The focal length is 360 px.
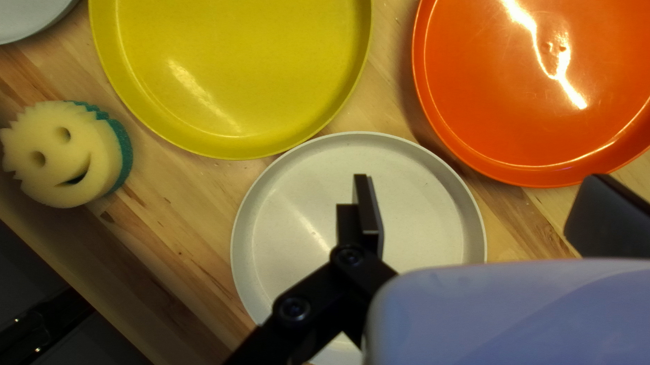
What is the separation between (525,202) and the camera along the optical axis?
0.36m

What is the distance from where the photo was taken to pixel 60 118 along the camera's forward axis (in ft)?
1.06

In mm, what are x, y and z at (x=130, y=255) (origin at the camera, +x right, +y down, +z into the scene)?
(-212, 72, 389)

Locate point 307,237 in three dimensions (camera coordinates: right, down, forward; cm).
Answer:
(-1.9, 5.0, 37.2)

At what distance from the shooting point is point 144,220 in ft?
1.25

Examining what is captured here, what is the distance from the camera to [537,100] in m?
0.34

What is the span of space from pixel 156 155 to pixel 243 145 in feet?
0.30

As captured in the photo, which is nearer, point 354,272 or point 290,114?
point 354,272

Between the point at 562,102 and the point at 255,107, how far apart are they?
289mm

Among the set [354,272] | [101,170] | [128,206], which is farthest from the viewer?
[128,206]

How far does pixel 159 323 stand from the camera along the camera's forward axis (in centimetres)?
40.5

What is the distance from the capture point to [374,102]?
0.34 m

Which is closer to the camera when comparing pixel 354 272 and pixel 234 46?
pixel 354 272

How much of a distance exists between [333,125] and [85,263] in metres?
0.31

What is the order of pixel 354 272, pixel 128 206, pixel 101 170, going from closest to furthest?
pixel 354 272
pixel 101 170
pixel 128 206

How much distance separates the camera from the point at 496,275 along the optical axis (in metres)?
0.07

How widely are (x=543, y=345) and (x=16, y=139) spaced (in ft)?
1.39

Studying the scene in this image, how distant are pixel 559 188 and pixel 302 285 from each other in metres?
0.35

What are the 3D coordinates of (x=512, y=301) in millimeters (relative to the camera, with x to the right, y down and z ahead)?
(36, 22, 70)

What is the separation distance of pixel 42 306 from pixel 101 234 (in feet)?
0.55

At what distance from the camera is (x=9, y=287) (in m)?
0.45

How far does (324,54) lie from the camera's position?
335 mm

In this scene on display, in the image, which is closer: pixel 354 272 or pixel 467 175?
pixel 354 272
